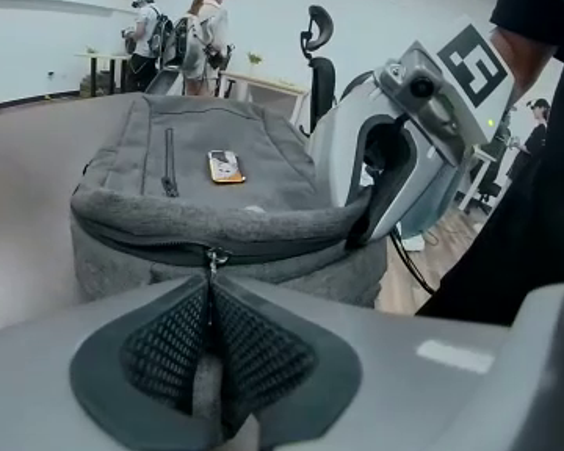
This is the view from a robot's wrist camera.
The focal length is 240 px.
what is distance of the surface at (33, 303) to the camera
Answer in cm.
12.0 centimeters.
Which is further off, the surface at (99, 127) or the surface at (101, 44)?
The surface at (101, 44).
I'd like to know the distance between the surface at (33, 303) and the surface at (171, 241). Answer in cm.
13.4 centimeters.
Is the surface at (284, 32) further back in the scene than the surface at (171, 241)? Yes or no?
Yes.
Tell me the distance between the camera and the surface at (74, 174). Answer in cm.
23.7 centimeters.
What's the distance from my viewpoint to the surface at (90, 11)? Answer in cm.
160.9 centimeters.
Could you tell me how far apart the surface at (99, 127) and the surface at (90, 11) really are? Answer in cm.
359.0 centimeters.
